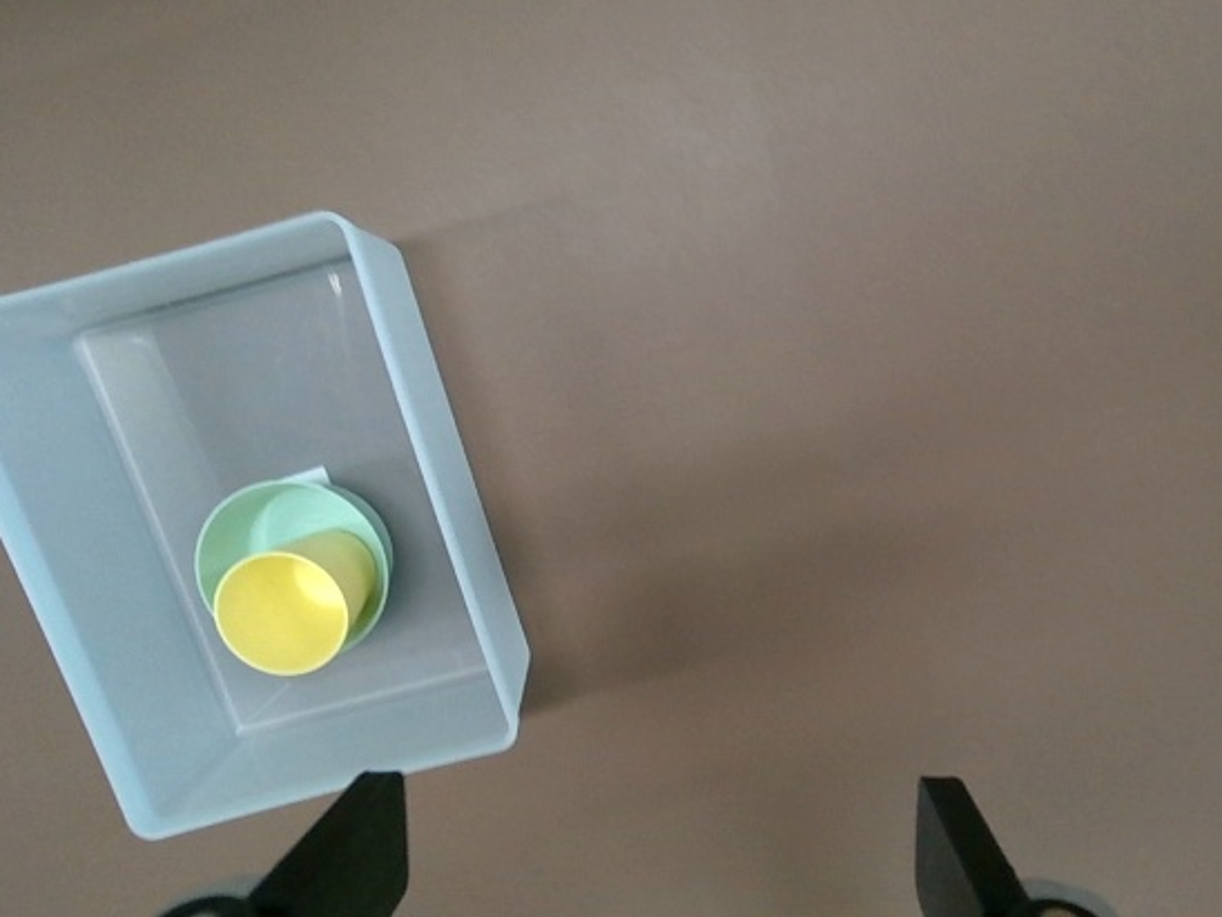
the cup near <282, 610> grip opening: 94 millimetres
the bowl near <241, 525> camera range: 566 millimetres
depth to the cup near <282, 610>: 499 millimetres
